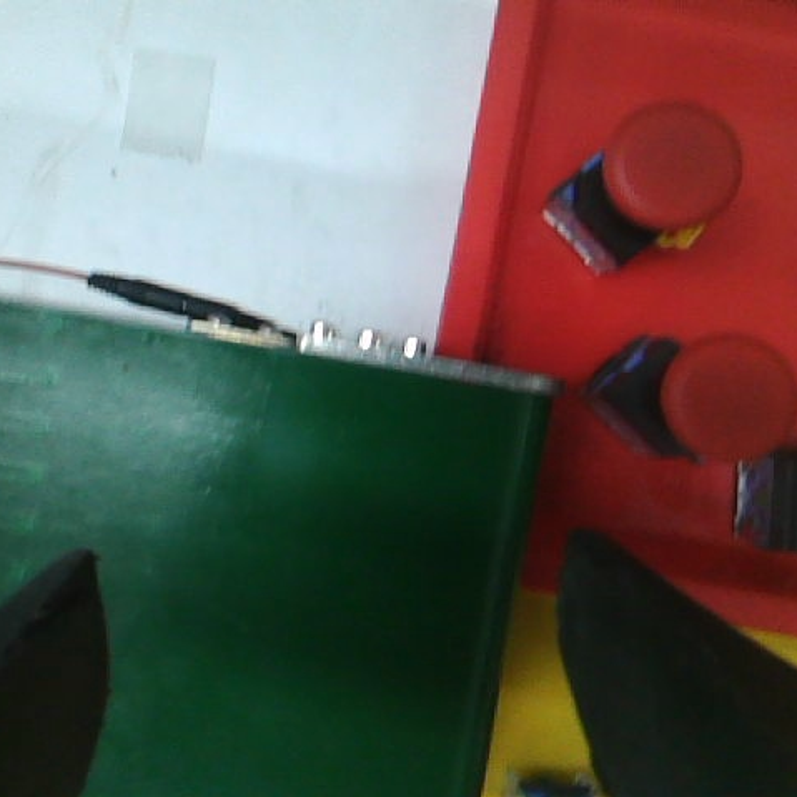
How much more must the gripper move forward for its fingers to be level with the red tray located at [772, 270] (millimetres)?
207mm

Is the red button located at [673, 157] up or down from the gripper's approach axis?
Up

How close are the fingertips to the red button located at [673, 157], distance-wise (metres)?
0.179m

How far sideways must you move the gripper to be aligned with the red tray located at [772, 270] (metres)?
Right by 0.164m

